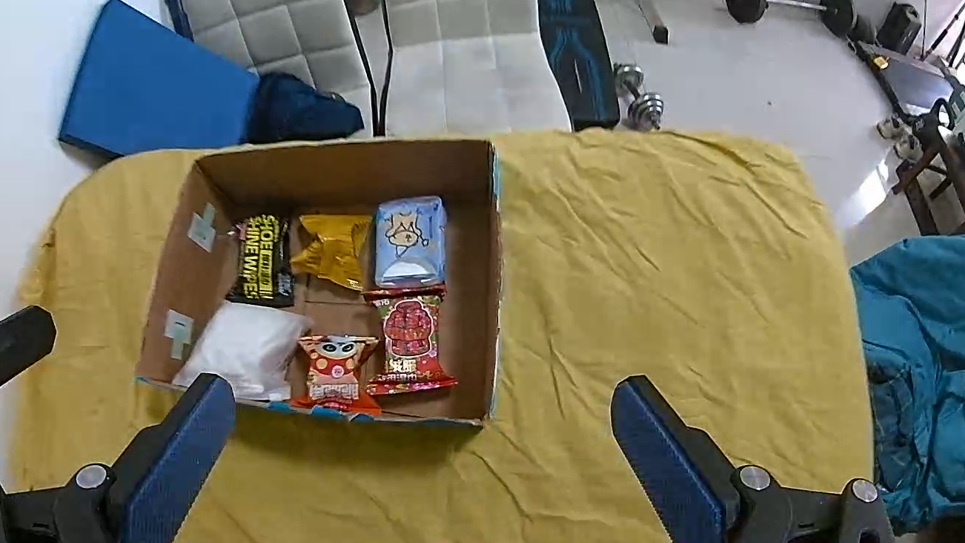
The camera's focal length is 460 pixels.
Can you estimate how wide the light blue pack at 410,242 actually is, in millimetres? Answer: About 70 mm across.
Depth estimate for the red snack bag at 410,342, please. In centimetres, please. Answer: I'd say 40.4 cm.
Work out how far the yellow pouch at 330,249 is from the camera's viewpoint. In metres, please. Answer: Depth: 0.448 m.
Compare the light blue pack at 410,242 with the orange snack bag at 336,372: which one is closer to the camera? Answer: It looks like the orange snack bag is nearer.
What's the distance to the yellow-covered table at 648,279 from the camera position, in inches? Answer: 17.1 in from the camera.
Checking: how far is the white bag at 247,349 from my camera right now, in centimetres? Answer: 38.9 cm from the camera.
